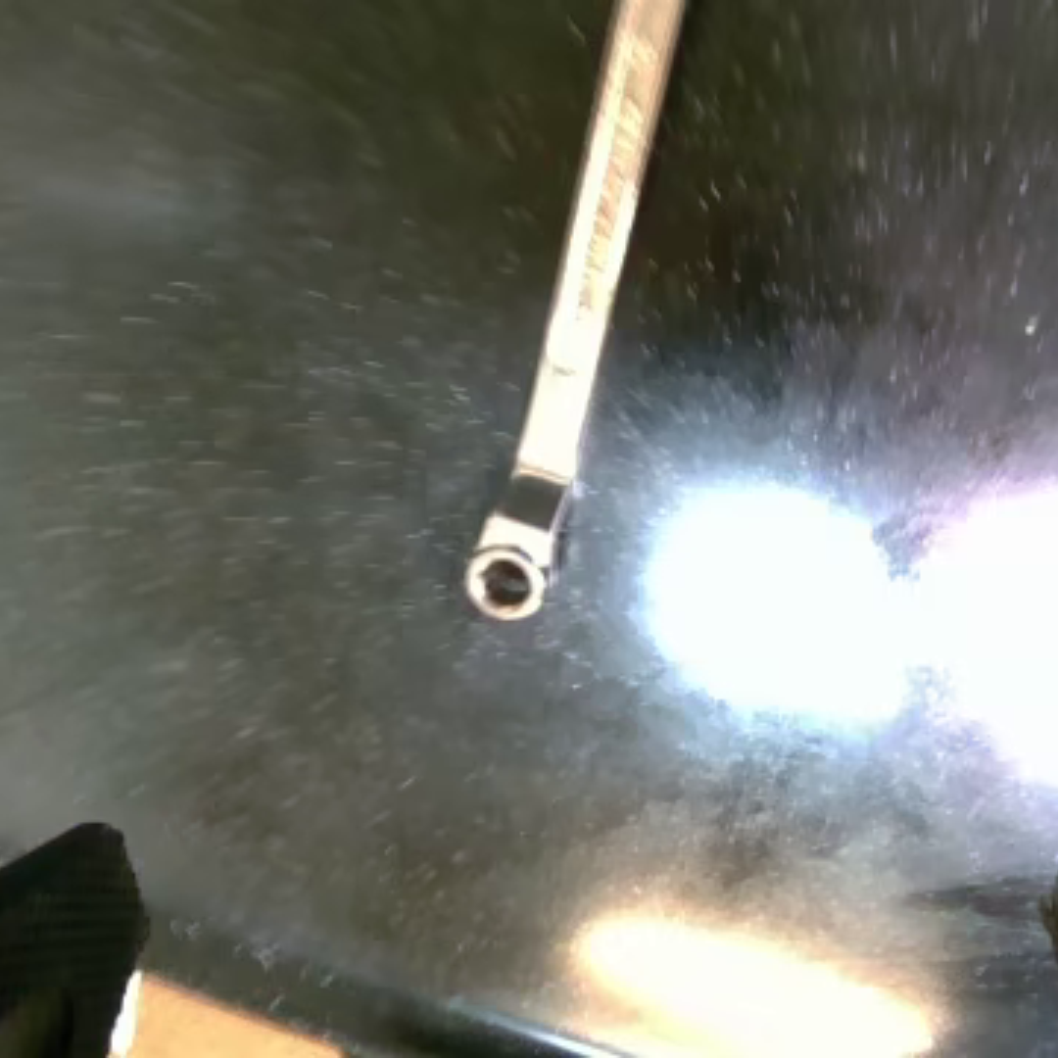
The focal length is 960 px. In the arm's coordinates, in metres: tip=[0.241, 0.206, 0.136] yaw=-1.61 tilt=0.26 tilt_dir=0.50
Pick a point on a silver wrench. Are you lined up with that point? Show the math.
Silver wrench: at (568, 324)
Where the gripper would land: (685, 547)
Offset right in the image: about -0.027 m
Offset up in the image: about 0.051 m
Image right, in the arm's axes = (cos(yaw), sin(yaw)) = (cos(-1.61), sin(-1.61)) = (-0.039, -0.999)
Image up, in the arm's axes = (-sin(yaw), cos(yaw)) = (0.999, -0.039)
Move = offset right * image right + offset up * image up = -0.027 * (-0.039, -0.999) + 0.051 * (0.999, -0.039) = (0.052, 0.025) m
Goal = tip + move = (0.241, 0.206) + (0.052, 0.025) = (0.293, 0.231) m
Length of the move = sqrt(0.052^2 + 0.025^2) = 0.058 m
Lined up (within 0.02 m)? 0.058 >= 0.02, so no
